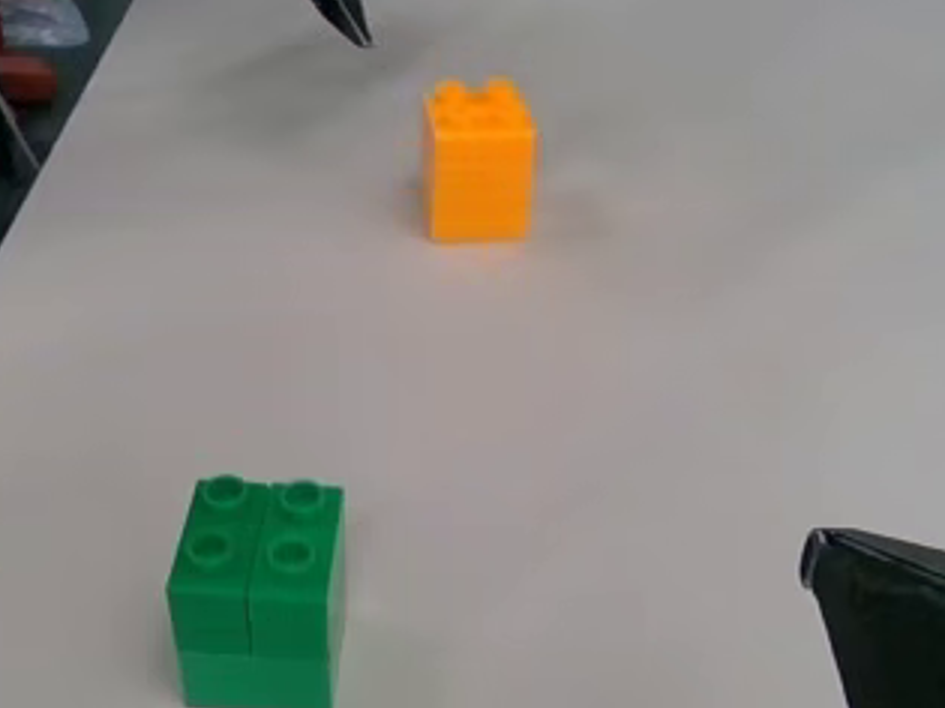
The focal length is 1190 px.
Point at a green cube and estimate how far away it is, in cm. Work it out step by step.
Pixel: (295, 598)
Opposite edges: (297, 481), (297, 658)
Apparent size = 658 − 481 = 177 px
Physical size ≈ 3.4 cm
Depth = focal length × physical size ÷ apparent size = 1190 × 3.4 ÷ 177 = 22.9 cm
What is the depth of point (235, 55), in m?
0.481
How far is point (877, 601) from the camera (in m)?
0.090
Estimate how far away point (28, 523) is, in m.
0.279
